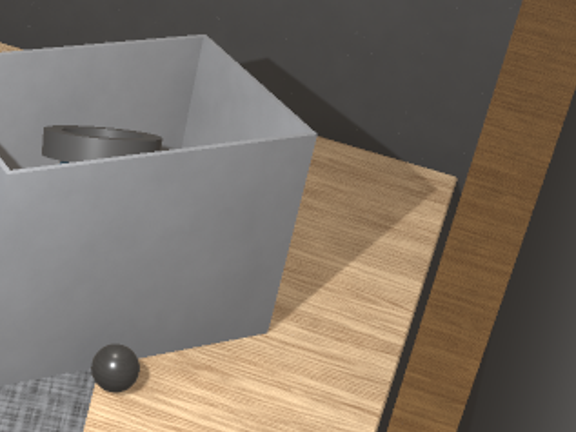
The distance from the camera to the ball at x=115, y=367 comes out to 1.30 m.
The Euclidean distance from the ball at x=115, y=367 to the spot at x=137, y=122 measures 0.29 m.
The camera depth at the spot at x=246, y=262 is 1.38 m.
Between the spot at x=28, y=334 and the spot at x=387, y=294, the greater distance from the camera belongs to the spot at x=387, y=294.
A string stretched from the spot at x=387, y=294 to the spot at x=246, y=262 would measure 0.23 m.
In the real scene, the spot at x=28, y=334 and the spot at x=273, y=296 are separated by 0.26 m, point to point.
